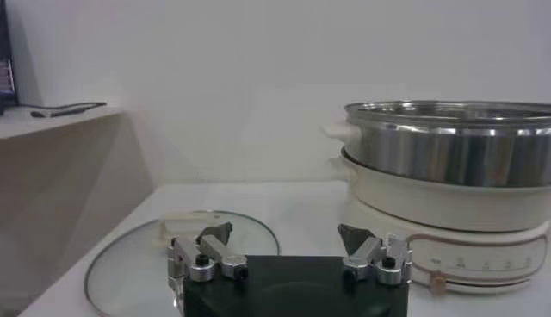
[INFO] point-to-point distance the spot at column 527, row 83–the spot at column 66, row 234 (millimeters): 1273
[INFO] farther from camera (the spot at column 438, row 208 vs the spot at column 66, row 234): spot at column 66, row 234
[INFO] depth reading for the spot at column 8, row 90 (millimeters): 665
